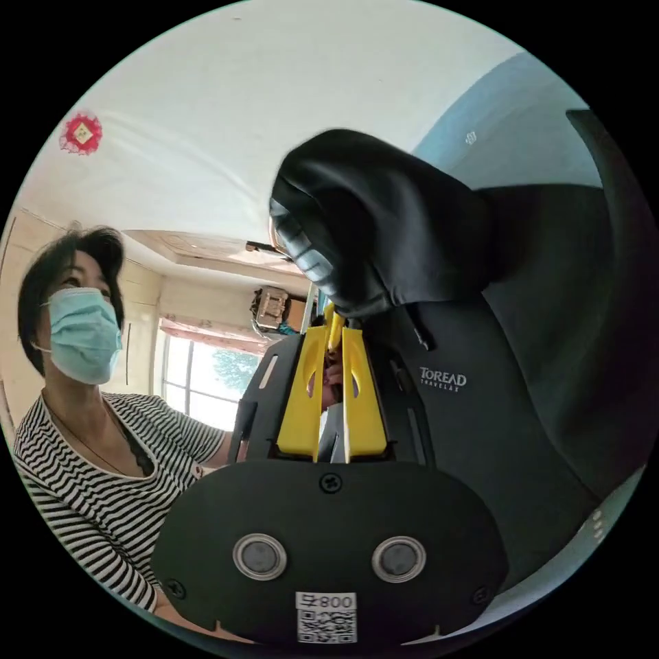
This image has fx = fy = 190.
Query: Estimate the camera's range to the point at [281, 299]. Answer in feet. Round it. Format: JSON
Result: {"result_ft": 6}
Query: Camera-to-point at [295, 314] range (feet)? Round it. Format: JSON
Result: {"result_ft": 7}
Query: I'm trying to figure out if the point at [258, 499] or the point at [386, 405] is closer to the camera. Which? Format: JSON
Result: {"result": "point at [258, 499]"}
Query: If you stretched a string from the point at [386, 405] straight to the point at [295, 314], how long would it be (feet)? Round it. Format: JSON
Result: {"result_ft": 7}
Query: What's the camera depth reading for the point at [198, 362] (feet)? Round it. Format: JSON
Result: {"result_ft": 8}
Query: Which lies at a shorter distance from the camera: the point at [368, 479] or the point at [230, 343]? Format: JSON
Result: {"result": "point at [368, 479]"}
